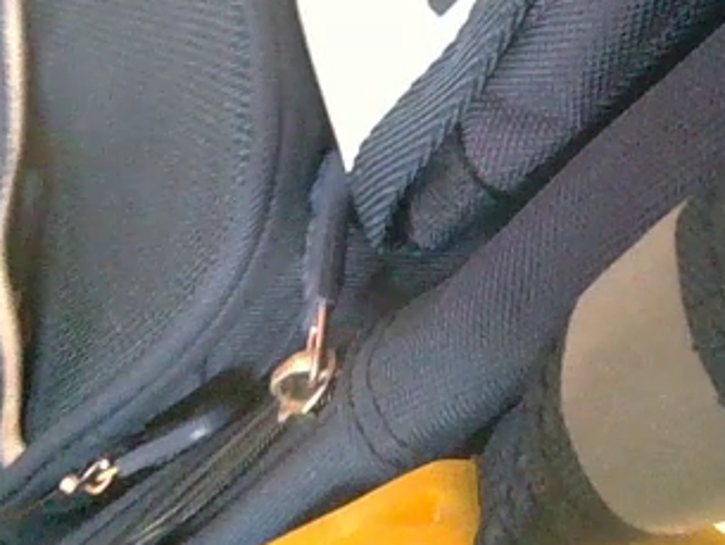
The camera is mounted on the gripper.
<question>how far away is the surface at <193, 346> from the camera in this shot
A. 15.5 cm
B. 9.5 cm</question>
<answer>A</answer>
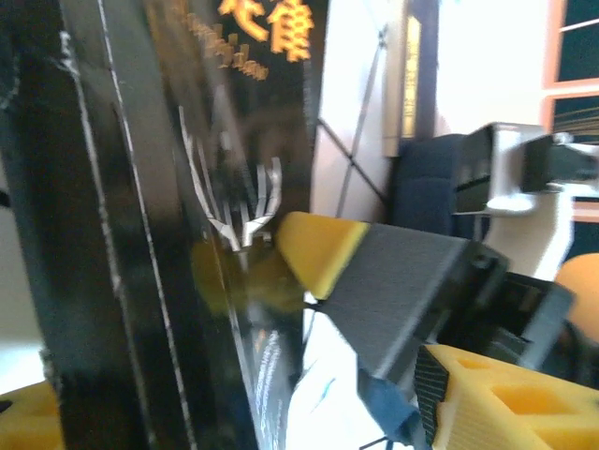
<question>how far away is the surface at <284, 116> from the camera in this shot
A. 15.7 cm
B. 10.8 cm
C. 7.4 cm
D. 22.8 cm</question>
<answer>A</answer>
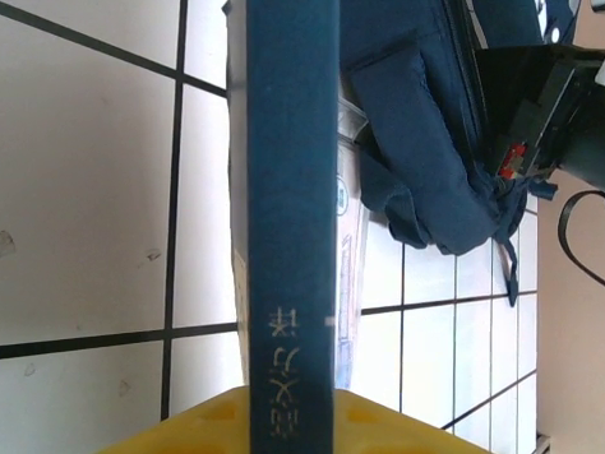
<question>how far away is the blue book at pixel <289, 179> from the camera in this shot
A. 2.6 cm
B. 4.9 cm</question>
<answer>B</answer>
